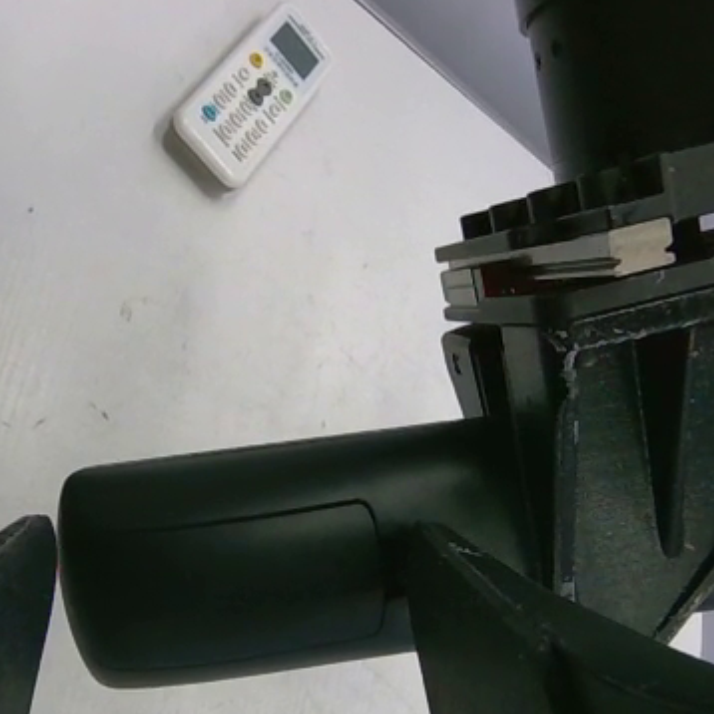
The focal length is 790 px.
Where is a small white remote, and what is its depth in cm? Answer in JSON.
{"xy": [236, 116], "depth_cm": 41.2}
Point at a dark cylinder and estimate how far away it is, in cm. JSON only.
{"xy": [657, 56], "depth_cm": 12.6}
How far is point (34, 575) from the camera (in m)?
0.137
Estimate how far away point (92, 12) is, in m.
0.397
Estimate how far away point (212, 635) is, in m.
0.141
